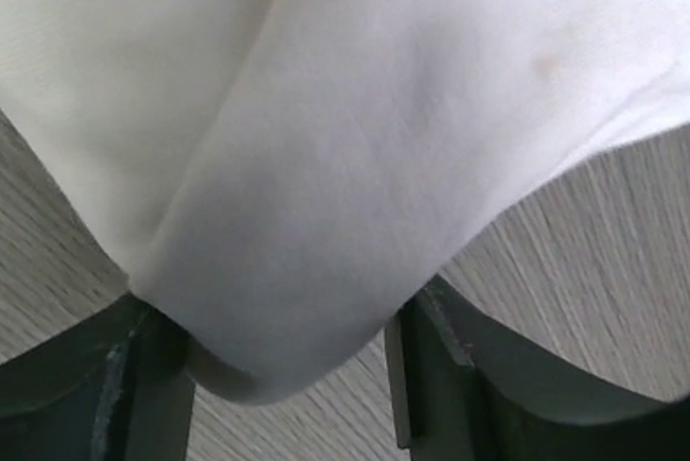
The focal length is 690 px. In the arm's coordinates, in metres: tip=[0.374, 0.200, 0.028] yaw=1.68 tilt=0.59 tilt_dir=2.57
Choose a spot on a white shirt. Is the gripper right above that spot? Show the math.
White shirt: pixel (307, 119)
Where the gripper would land: (296, 271)
Gap right in the picture ≈ -0.009 m
Gap up in the picture ≈ 0.045 m
Picture right, in the arm's axes = (cos(yaw), sin(yaw)) = (cos(1.68), sin(1.68)) = (-0.109, 0.994)
Picture up, in the arm's axes = (-sin(yaw), cos(yaw)) = (-0.994, -0.109)
Move = gap right · picture right + gap up · picture up = -0.009 · (-0.109, 0.994) + 0.045 · (-0.994, -0.109) = (-0.044, -0.014) m
Target = tip + move = (0.374, 0.200) + (-0.044, -0.014) = (0.330, 0.186) m
Length of the move = √((-0.044)² + (-0.014)²) = 0.046 m
Lined up (within 0.02 m)? 0.046 ≥ 0.02, so no
